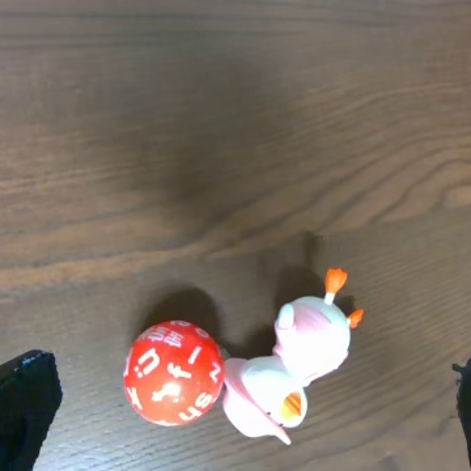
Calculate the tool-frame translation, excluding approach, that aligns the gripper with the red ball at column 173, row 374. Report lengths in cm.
left: 4.7 centimeters and down: 10.6 centimeters

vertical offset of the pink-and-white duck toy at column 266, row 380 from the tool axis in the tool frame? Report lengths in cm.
down: 13.0 centimeters

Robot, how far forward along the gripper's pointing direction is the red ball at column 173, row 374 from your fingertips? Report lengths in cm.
about 11.8 centimeters

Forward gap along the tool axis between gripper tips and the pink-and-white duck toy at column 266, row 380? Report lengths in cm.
about 14.0 centimeters

